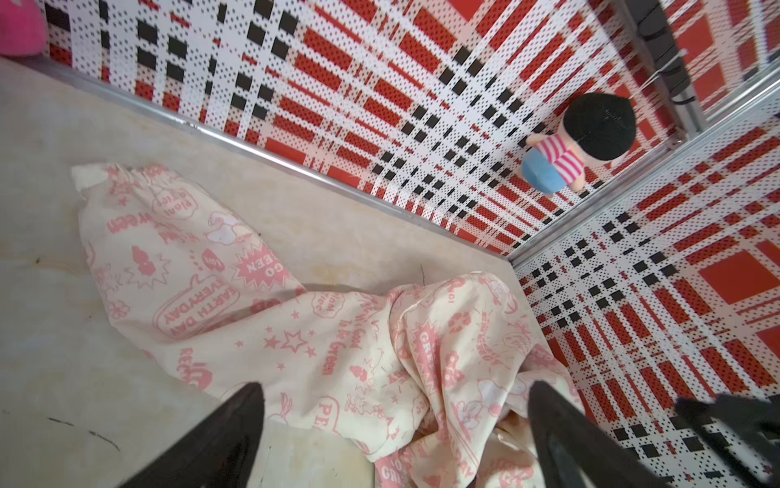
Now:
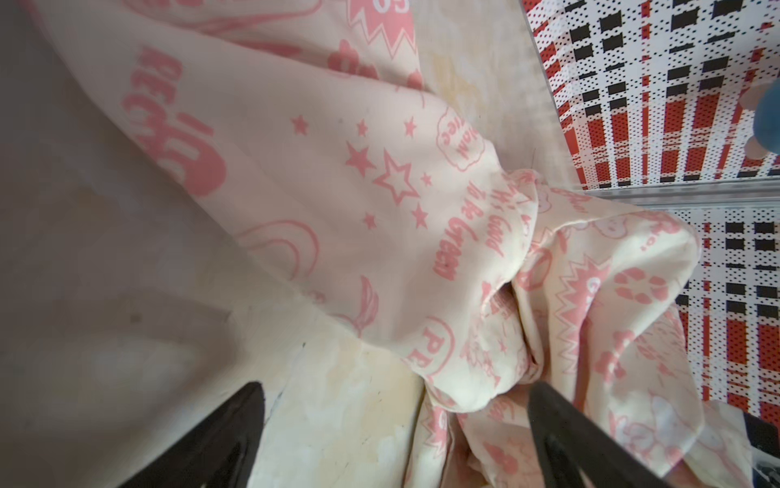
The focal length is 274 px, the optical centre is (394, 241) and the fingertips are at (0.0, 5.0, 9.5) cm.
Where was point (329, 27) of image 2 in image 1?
[245, 299]
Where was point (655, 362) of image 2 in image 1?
[492, 360]
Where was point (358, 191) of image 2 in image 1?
[273, 356]
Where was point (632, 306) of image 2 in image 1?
[454, 336]
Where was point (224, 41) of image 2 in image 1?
[204, 331]
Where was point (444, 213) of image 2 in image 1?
[326, 343]
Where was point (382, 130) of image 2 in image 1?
[280, 324]
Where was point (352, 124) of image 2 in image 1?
[263, 330]
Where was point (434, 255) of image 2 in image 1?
[322, 366]
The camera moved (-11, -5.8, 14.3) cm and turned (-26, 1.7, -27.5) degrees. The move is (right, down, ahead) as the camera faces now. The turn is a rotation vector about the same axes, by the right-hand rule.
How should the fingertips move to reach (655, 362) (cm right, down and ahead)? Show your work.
Match in image 1: (492, 360)
Lens distortion: small
With the camera's turn undone = (492, 360) rotated by (26, -1.7, 27.5) degrees = (442, 258)
Disparity in x = 442 - 655 = -213 px
Pixels from centre = 442 - 394 = 48 px
Depth = (focal length * move right - pixels from centre * move ahead) / disparity = (274 * (-11) - 48 * 14.3) / (-213) = (-3014 - 686.4) / (-213) = -3700.4 / (-213) = 17.4 cm
Right of the camera: about 16.6 cm
Down from the camera: about 7.2 cm
From the fingertips = (right, down, depth) - fingertips = (16.6, 7.2, 17.4) - (0.0, 5.0, 9.5) = (16.6, 2.2, 7.9) cm
Between the fingers? no
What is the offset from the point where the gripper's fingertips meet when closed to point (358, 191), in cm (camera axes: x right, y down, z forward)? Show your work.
Match in image 1: (273, 356)
Lens distortion: small
With the camera's turn undone = (273, 356) rotated by (26, -1.7, 27.5) degrees = (258, 163)
Disparity in x = 258 - 358 = -100 px
Pixels from centre = 258 - 394 = -136 px
Depth = (focal length * move right - pixels from centre * move ahead) / disparity = (274 * (-11) - (-136) * 14.3) / (-100) = (-3014 - (-1944.8)) / (-100) = -1069.2 / (-100) = 10.7 cm
Right of the camera: about -1.4 cm
Down from the camera: about -1.8 cm
From the fingertips = (right, down, depth) - fingertips = (-1.4, -1.8, 10.7) - (0.0, 5.0, 9.5) = (-1.4, -6.8, 1.2) cm
Between the fingers? no
